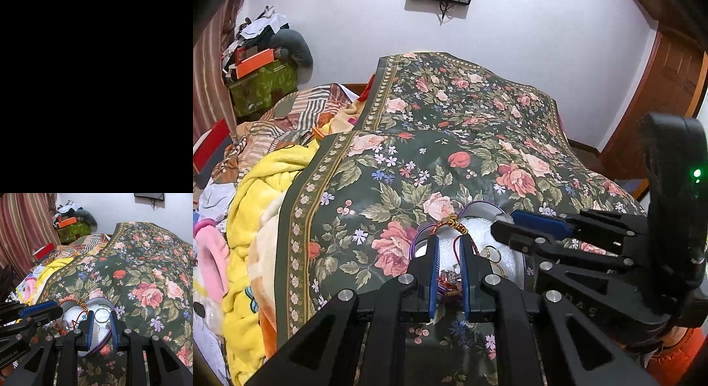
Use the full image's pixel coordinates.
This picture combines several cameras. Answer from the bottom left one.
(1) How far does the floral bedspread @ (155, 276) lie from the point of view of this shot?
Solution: The camera is 17.3 centimeters from the floral bedspread @ (155, 276).
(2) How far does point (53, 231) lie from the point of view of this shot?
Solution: The camera is 128.3 centimeters from point (53, 231).
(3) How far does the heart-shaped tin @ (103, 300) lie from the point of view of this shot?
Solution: The camera is 14.9 centimeters from the heart-shaped tin @ (103, 300).
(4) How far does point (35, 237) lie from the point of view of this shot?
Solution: The camera is 115.8 centimeters from point (35, 237).
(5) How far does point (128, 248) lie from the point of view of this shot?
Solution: The camera is 40.0 centimeters from point (128, 248).
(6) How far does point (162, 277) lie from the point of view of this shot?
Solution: The camera is 16.9 centimeters from point (162, 277).
